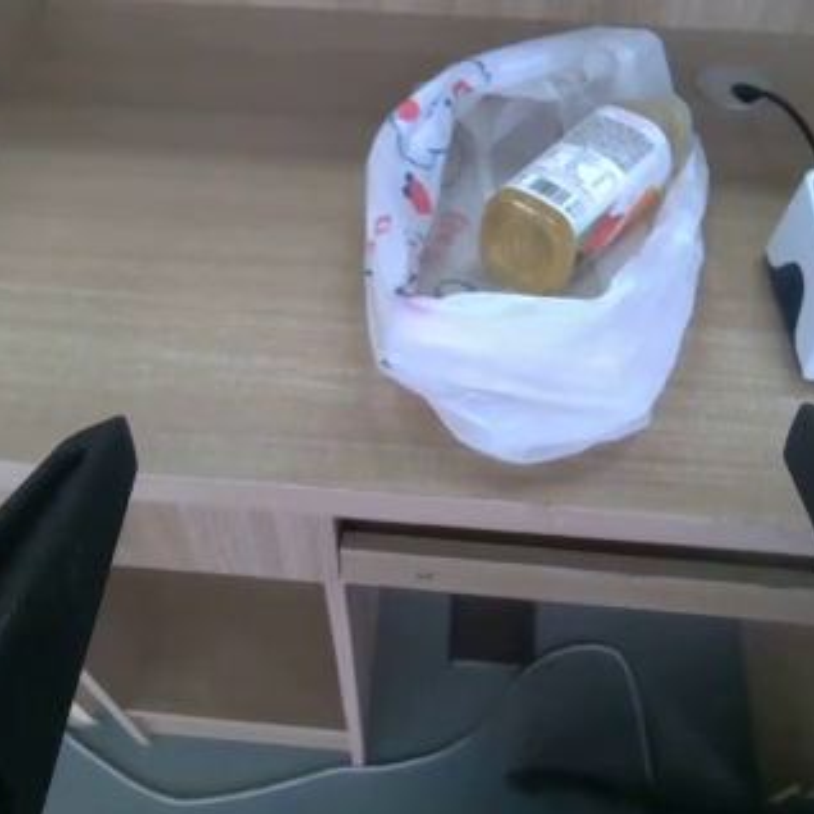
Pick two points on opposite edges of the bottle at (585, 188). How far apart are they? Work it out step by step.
Physical size ≈ 6.5 cm
Endpoints: (551, 148), (621, 230)
Size in pixels = √((621 − 551)² + (230 − 148)²) = 108 px
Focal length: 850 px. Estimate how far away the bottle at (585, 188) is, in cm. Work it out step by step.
Depth = focal length × physical size ÷ size in pixels = 850 × 6.5 ÷ 108 = 51.2 cm
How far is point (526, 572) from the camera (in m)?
0.55
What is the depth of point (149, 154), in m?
0.61
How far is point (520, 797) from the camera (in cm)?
104.6
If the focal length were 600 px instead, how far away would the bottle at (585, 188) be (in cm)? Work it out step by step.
Depth = focal length × physical size ÷ size in pixels = 600 × 6.5 ÷ 108 = 36.1 cm
